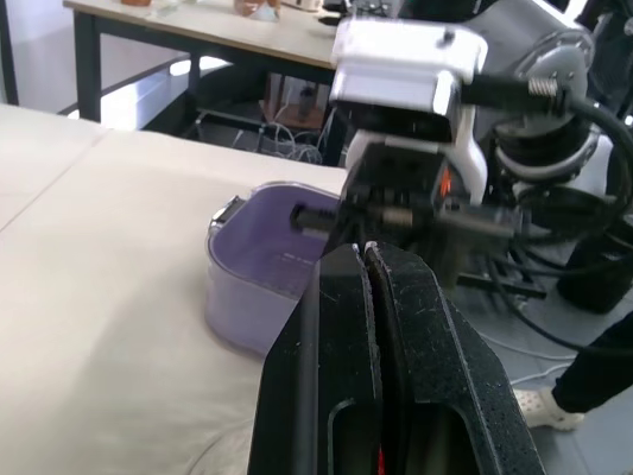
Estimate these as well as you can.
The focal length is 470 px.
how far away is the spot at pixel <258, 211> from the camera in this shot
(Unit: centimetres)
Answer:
39.9 cm.
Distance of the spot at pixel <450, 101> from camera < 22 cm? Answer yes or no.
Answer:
Yes.
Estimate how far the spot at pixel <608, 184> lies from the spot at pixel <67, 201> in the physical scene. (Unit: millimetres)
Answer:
458 mm.
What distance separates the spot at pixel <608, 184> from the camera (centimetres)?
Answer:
29.2 cm.
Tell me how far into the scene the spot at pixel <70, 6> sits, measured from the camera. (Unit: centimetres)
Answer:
103.2 cm.
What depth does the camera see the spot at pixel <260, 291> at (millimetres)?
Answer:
297 mm.
